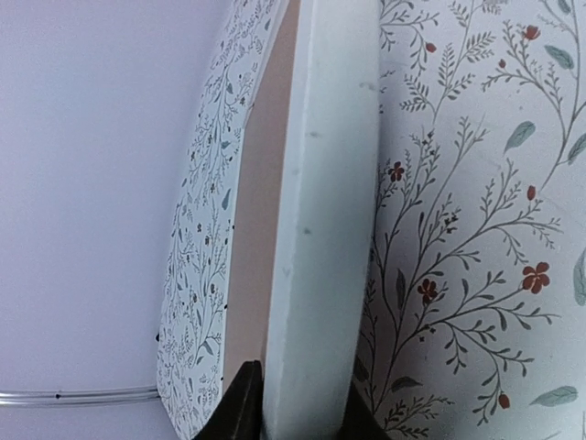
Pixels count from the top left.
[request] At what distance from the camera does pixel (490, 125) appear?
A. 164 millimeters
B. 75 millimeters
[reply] A.
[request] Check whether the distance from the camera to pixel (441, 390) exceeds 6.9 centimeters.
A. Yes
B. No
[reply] A.
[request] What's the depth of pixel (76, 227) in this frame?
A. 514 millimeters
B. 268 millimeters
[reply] A.
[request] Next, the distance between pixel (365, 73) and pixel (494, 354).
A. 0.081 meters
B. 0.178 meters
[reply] B.
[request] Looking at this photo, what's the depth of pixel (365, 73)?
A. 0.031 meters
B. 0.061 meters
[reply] B.
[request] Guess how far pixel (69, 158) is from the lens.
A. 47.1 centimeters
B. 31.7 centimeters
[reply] A.
